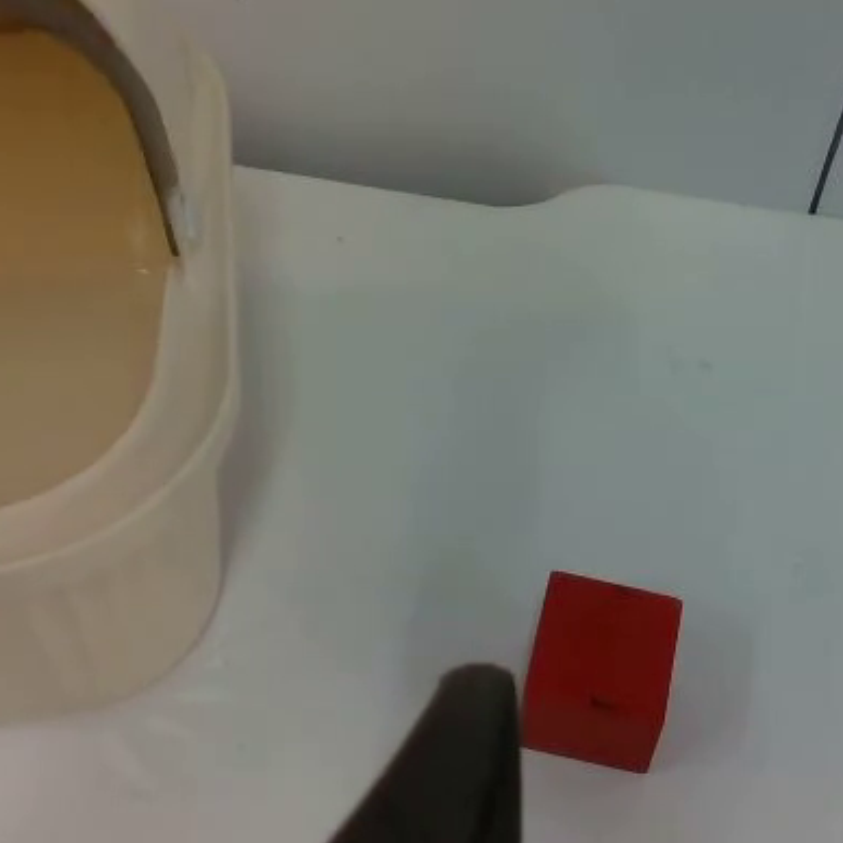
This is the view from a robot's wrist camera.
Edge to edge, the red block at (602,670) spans 4.9 centimetres.
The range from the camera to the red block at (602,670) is 46.3 centimetres.
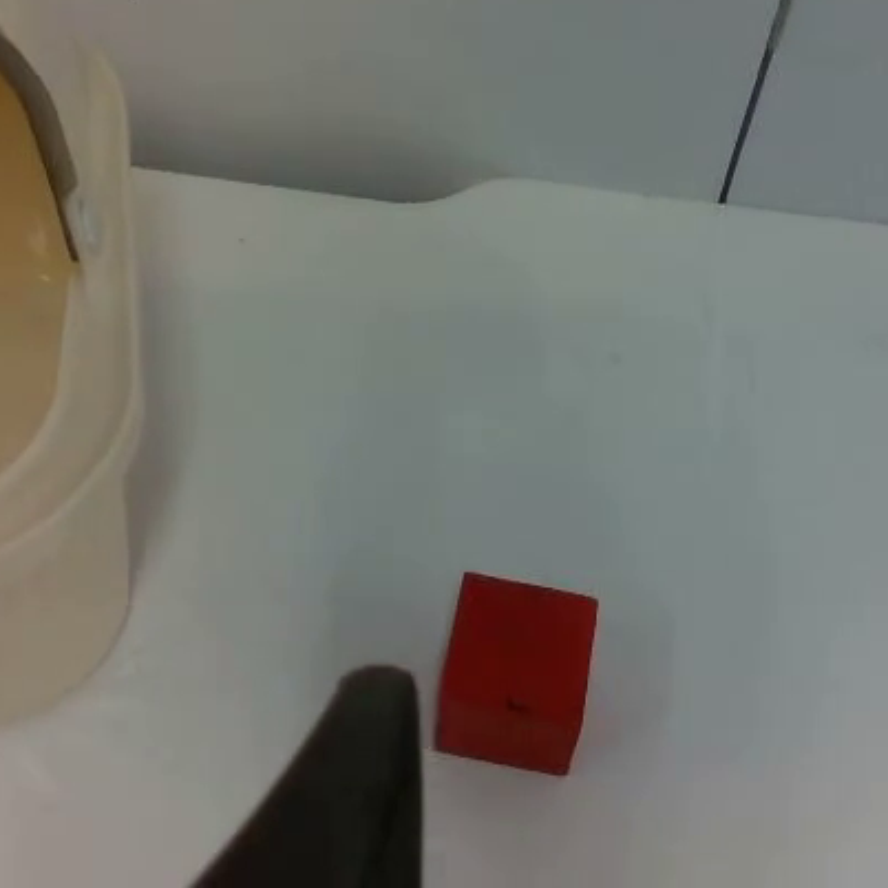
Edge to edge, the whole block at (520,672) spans 4.9 centimetres.
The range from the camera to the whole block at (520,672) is 46.4 centimetres.
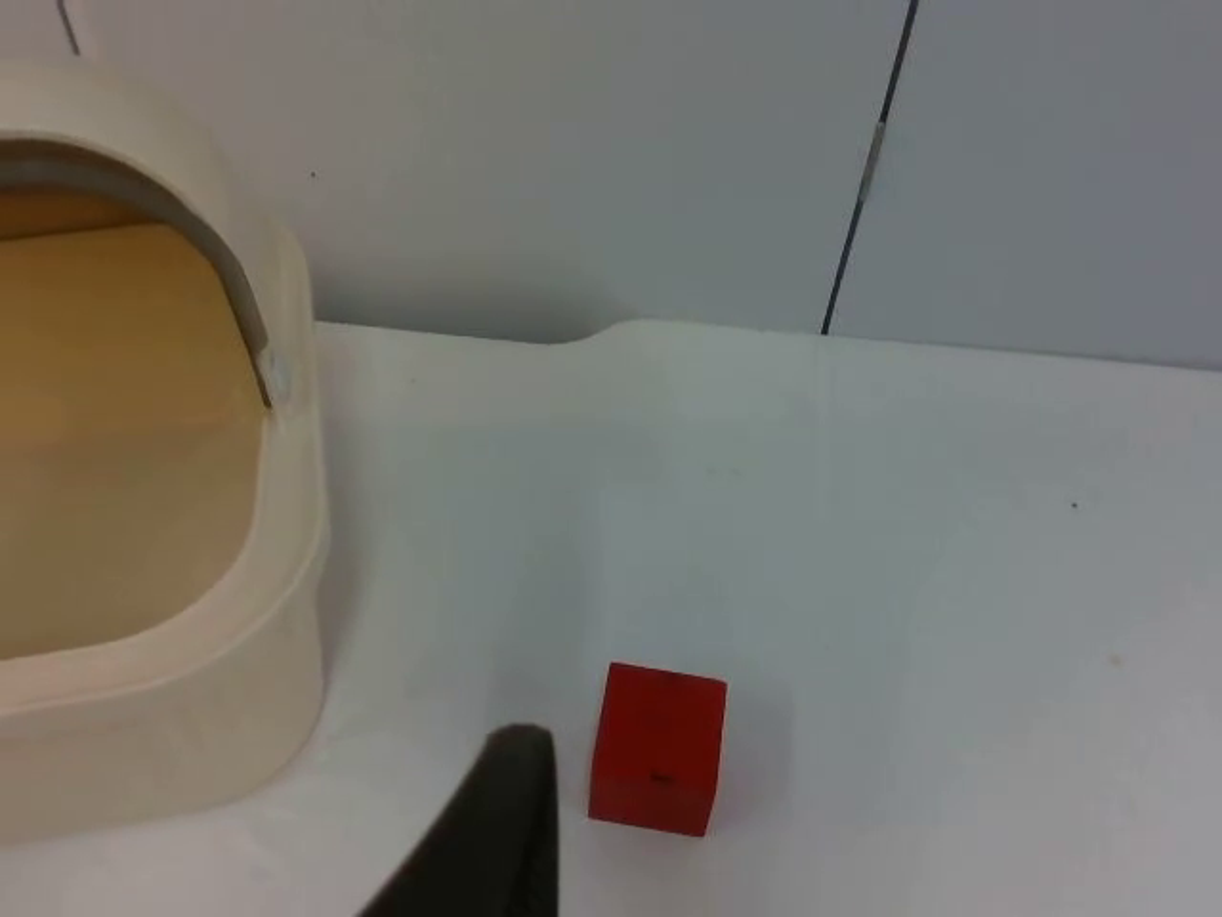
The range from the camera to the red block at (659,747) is 46.3 centimetres.
